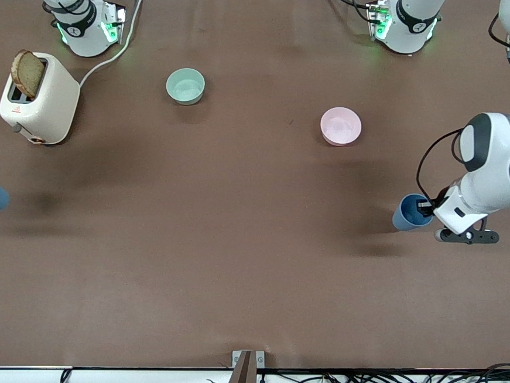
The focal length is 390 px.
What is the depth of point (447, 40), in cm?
129.2
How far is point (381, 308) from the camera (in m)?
1.00
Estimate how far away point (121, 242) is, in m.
1.08
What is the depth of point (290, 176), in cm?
113.4
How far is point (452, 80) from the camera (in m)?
1.25
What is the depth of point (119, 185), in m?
1.14
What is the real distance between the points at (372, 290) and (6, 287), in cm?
97.9
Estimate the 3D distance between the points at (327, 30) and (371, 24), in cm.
15.4
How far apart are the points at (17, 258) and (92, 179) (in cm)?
28.9
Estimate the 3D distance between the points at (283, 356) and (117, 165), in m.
0.71
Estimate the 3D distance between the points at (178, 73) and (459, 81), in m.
0.90
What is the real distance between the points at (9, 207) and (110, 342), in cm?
49.6
